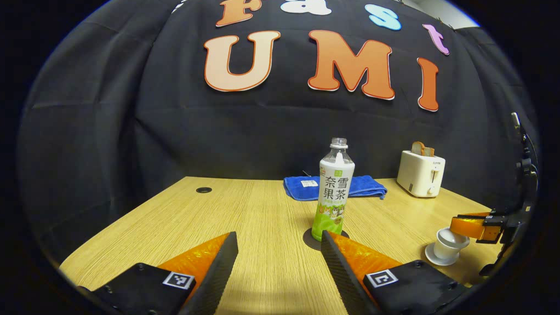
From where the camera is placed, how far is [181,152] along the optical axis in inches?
25.97

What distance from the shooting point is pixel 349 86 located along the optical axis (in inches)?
23.08

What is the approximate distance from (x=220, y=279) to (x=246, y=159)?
1.967 feet

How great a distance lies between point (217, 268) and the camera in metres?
0.08

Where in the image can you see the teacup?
(446, 242)

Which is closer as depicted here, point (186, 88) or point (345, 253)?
point (345, 253)

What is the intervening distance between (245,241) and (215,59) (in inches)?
28.49

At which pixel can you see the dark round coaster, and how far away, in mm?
(311,239), 310 mm

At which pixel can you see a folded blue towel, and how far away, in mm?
[363, 187], 530 mm

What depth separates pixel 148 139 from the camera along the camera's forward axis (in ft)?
2.04

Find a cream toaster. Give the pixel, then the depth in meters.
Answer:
[421, 173], 0.452 meters

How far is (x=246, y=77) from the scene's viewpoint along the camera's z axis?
596 mm

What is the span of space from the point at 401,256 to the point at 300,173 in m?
0.51

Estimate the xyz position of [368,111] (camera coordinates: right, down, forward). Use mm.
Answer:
(349, -208, 607)

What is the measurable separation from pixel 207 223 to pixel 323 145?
0.50 meters

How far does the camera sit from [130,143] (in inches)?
23.71

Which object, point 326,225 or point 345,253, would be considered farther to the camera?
point 326,225

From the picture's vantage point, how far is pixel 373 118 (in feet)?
2.01

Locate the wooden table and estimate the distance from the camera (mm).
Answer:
(255, 217), 397 mm

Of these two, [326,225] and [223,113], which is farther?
[223,113]

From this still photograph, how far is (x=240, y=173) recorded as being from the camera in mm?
686

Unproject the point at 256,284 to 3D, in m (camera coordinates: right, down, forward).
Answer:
(-0.033, 0.209, 0.189)
